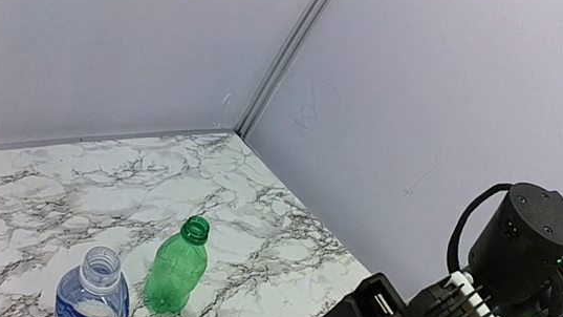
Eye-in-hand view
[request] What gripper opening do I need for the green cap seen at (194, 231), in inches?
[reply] 1.2 in
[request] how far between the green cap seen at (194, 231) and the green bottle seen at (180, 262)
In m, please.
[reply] 0.042 m
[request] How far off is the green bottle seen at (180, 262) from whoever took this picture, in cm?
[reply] 36.9 cm
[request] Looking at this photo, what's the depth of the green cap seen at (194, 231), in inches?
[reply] 14.4 in
